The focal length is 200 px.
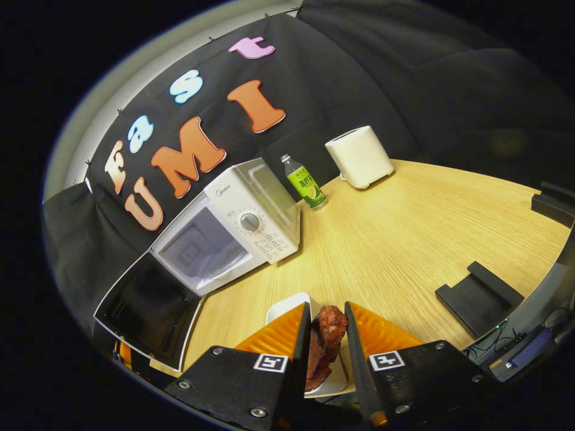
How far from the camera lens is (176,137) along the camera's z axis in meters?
0.718

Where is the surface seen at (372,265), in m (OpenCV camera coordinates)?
(0.114, 0.078, 0.234)

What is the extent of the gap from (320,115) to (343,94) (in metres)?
0.157

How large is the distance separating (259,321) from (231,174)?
29.8 centimetres

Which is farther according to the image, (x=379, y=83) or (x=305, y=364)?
(x=379, y=83)

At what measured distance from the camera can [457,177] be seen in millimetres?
230

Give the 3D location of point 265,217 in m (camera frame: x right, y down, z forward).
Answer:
(-0.042, 0.004, 0.362)

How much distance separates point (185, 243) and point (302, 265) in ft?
1.037

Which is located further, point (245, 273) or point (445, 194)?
point (245, 273)

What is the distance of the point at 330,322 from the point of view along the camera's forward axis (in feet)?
0.332

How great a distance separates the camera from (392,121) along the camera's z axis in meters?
0.647

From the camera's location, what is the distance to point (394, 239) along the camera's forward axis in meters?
0.245

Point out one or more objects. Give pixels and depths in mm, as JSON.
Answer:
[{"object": "microwave", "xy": [232, 230], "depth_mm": 398}]

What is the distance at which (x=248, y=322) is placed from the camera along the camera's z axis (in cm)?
30.2

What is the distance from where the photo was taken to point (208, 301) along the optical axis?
503 millimetres

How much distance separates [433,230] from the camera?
196mm

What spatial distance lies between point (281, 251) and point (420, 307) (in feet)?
0.973

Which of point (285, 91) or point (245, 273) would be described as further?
point (285, 91)
